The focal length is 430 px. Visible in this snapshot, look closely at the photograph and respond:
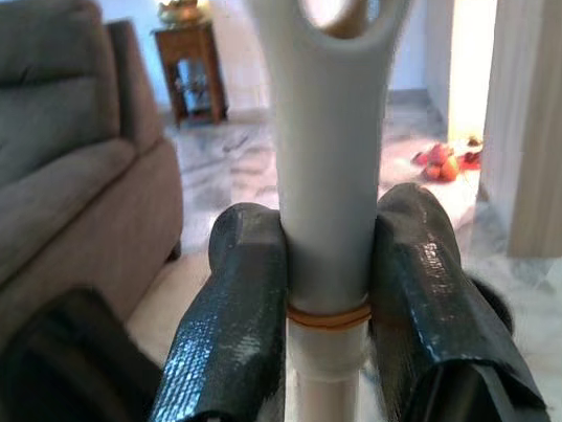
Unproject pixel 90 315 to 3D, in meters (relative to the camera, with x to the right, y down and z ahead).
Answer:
(-0.397, 0.218, 0.915)

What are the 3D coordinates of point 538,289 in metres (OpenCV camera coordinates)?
(0.745, 0.227, 1.213)

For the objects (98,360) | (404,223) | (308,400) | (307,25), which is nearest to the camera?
(307,25)

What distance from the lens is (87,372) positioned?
0.876m

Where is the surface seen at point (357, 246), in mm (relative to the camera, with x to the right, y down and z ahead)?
(15, 7, 85)

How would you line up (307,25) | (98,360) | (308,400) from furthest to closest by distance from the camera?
1. (98,360)
2. (308,400)
3. (307,25)

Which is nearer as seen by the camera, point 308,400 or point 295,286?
point 295,286

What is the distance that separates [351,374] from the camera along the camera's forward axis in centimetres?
10.8

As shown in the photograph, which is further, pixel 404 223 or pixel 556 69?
pixel 556 69

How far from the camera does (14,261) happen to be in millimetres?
852

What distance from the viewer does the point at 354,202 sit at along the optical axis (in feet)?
0.261

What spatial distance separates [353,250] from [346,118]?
2.8cm

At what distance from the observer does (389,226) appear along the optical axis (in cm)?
8.5

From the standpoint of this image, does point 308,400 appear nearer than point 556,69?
Yes

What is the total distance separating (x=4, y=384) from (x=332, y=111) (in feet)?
3.293

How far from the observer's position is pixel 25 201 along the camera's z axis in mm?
910

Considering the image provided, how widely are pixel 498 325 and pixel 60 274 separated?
0.987 m

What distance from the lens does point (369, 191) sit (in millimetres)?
81

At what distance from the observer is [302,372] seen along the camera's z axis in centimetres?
10.8

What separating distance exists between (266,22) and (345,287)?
54mm

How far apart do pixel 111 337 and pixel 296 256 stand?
951mm

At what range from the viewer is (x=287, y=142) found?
0.075m

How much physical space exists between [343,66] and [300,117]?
0.43 inches
